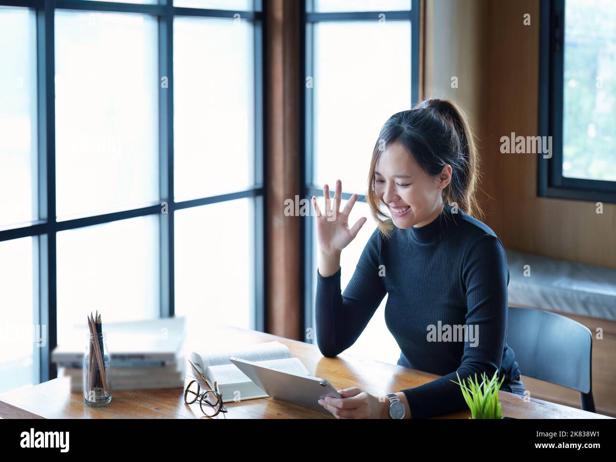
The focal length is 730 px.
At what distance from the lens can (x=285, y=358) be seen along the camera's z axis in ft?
6.55

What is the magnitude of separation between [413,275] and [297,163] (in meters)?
1.75

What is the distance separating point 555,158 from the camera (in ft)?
11.8

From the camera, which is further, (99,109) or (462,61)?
(462,61)

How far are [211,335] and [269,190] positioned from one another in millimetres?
1580

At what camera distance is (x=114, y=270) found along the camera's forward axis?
289 cm

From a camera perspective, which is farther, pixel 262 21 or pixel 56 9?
pixel 262 21

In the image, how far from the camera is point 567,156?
3574 mm

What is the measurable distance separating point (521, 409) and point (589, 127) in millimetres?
2186

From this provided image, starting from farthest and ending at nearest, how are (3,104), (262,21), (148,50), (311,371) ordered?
(262,21), (148,50), (3,104), (311,371)

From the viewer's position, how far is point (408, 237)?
6.90ft

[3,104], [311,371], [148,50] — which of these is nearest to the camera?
[311,371]

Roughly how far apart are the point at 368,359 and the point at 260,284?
5.81 feet

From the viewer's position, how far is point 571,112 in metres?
3.52

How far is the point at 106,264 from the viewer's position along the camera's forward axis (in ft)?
9.36

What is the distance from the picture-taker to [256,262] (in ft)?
12.3

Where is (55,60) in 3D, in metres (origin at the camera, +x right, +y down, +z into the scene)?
(-0.89, -0.60, 2.56)

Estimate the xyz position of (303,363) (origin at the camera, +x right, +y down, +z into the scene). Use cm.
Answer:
(-1, 37, 201)

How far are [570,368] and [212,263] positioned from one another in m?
1.83

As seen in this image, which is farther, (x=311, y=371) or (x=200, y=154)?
(x=200, y=154)

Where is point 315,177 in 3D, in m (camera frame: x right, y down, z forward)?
(0.04, -0.27, 3.73)

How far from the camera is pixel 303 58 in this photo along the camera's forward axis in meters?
3.62

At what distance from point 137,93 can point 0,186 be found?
70 centimetres
